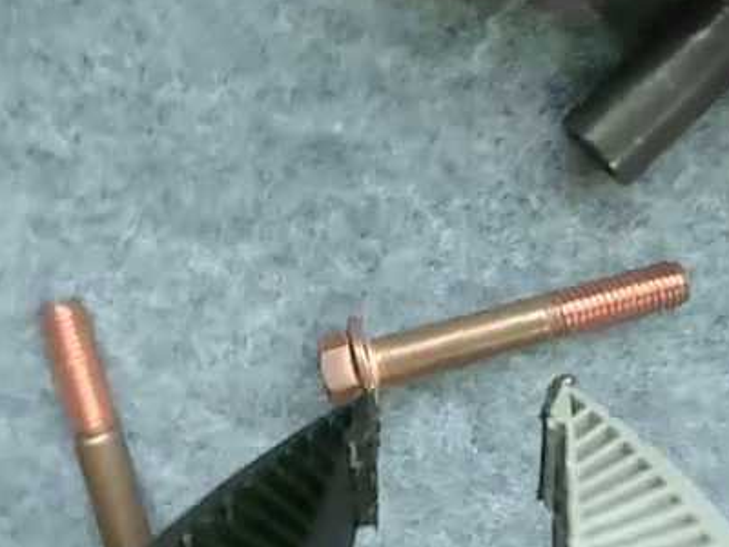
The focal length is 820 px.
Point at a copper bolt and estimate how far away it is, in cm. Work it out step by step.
Position in the image: (358, 363)
Edge pixels: (321, 368), (678, 266)
Apparent span = sqrt((678 - 321)^2 + (368 - 266)^2) = 371 px
Real span: about 7.5 cm
Distance from the camera = focal length * real span / apparent span = 820 * 7.5 / 371 = 16.6 cm
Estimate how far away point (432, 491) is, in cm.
17.9
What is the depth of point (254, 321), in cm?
17.0
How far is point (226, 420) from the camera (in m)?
0.175
